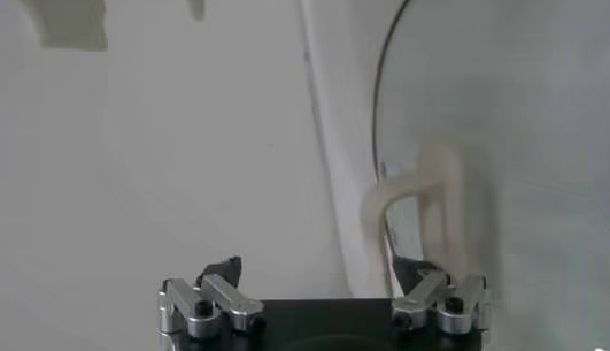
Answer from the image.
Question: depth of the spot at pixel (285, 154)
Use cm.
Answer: about 53.0cm

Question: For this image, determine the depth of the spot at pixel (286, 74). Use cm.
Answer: about 50.2cm

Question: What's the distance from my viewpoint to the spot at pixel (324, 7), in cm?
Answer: about 38.8cm

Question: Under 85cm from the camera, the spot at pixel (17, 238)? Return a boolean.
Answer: true

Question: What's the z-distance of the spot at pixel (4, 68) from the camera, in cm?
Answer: about 42.6cm

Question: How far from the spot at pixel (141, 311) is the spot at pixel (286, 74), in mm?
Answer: about 398mm

